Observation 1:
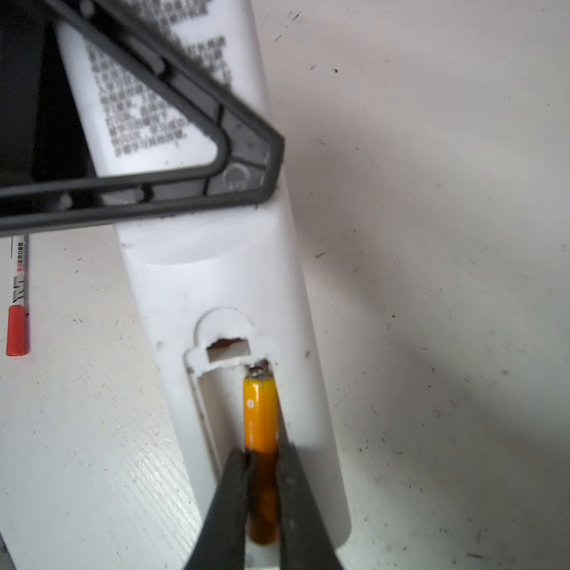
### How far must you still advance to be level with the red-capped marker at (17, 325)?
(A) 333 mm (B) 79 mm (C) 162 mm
C

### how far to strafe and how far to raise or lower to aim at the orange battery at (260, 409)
right by 0 mm / up by 18 mm

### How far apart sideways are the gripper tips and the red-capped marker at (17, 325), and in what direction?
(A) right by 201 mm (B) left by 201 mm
B

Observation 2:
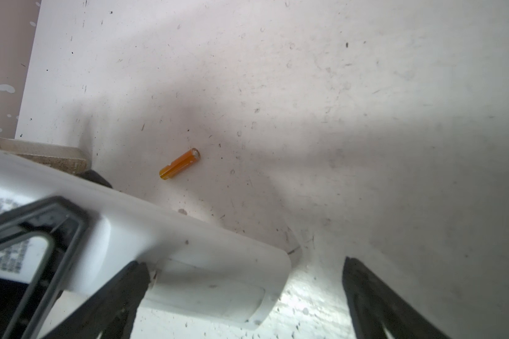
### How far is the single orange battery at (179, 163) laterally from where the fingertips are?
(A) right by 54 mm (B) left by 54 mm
B

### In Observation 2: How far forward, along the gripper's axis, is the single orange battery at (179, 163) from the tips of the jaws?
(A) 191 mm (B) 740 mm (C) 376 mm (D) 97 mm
D

